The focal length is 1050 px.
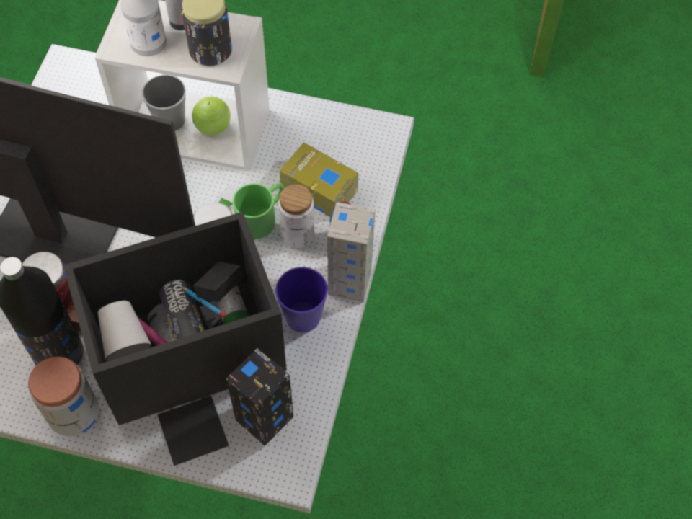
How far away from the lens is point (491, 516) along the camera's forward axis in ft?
8.475

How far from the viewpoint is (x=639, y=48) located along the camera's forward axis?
3328 mm

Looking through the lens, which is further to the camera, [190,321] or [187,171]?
[187,171]

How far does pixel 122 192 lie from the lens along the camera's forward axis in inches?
69.25

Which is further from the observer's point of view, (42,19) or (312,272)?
(42,19)

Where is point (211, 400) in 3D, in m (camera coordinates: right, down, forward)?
(-0.230, 0.241, 1.797)

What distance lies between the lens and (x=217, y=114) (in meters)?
2.009

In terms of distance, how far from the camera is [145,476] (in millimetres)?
2624

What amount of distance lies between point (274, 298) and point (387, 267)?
1.298 metres

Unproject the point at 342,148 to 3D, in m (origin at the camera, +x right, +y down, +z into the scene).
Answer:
(-0.006, -0.219, 2.064)

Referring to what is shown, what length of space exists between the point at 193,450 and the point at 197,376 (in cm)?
13.1

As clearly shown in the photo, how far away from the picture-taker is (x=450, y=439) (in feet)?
8.795

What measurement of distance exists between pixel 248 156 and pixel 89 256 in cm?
34.9

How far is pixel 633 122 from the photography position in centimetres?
318.3

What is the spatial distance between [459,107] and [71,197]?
1.643 meters

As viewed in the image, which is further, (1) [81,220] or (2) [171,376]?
(1) [81,220]

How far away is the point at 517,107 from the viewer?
10.522 ft
